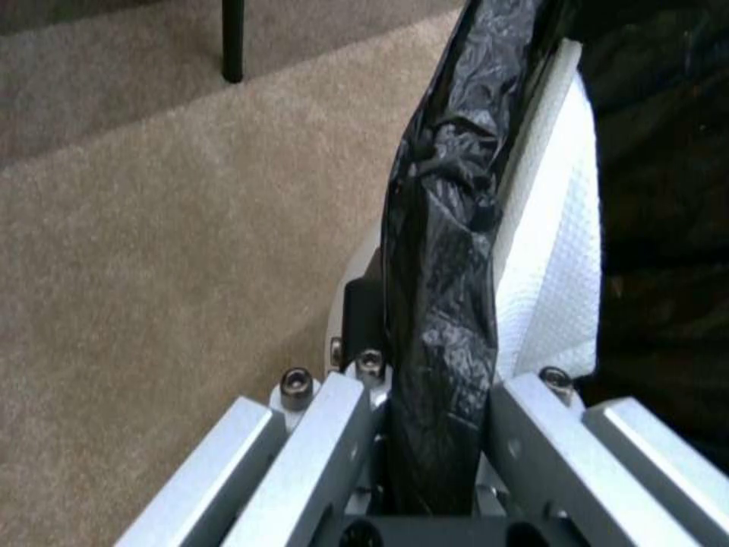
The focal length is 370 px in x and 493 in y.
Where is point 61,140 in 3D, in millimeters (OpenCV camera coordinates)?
(-332, -109, 403)

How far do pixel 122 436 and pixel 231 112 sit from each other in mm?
312

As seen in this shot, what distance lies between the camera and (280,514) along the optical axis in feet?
0.203

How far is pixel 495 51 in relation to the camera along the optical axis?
0.111 m

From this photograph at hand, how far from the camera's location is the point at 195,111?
46.6 cm

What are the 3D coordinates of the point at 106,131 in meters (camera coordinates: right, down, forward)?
(-0.295, -0.122, 0.421)

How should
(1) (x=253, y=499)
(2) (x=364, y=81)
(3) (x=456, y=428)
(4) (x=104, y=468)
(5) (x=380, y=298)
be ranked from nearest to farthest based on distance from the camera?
(1) (x=253, y=499), (3) (x=456, y=428), (5) (x=380, y=298), (4) (x=104, y=468), (2) (x=364, y=81)

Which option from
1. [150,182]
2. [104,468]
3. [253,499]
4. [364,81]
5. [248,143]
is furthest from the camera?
[364,81]

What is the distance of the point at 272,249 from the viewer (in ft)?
1.472

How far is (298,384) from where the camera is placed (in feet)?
0.316

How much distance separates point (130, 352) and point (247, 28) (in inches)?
14.62

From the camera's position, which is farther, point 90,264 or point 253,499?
point 90,264

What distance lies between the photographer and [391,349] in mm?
104

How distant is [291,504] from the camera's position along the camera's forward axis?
63 millimetres

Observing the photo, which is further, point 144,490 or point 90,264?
point 90,264

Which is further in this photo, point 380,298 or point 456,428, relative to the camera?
point 380,298

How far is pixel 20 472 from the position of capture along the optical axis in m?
0.314

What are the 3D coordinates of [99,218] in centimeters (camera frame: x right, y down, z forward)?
(-28.3, -4.4, 39.3)

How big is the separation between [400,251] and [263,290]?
350 millimetres

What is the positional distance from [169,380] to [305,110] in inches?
12.57

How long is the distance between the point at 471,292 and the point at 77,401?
15.52 inches

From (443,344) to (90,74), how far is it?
1.710 feet

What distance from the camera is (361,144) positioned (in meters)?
0.542
